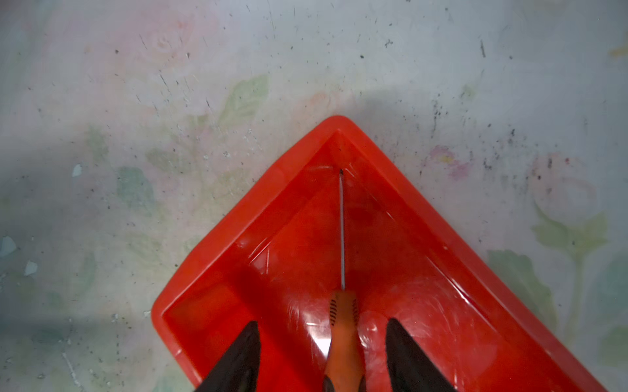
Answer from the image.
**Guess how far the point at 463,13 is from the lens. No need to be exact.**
15 centimeters

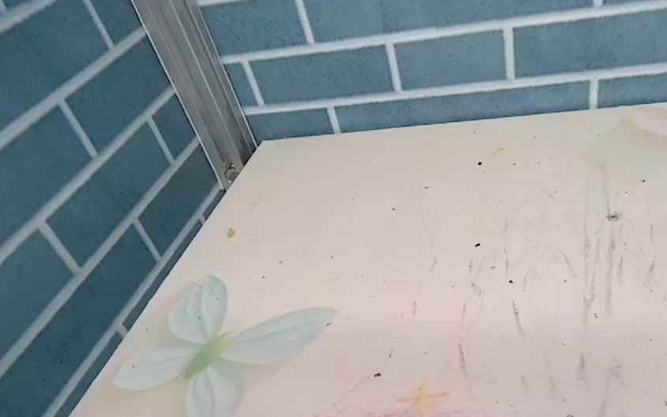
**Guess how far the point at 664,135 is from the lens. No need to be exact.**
33 centimeters

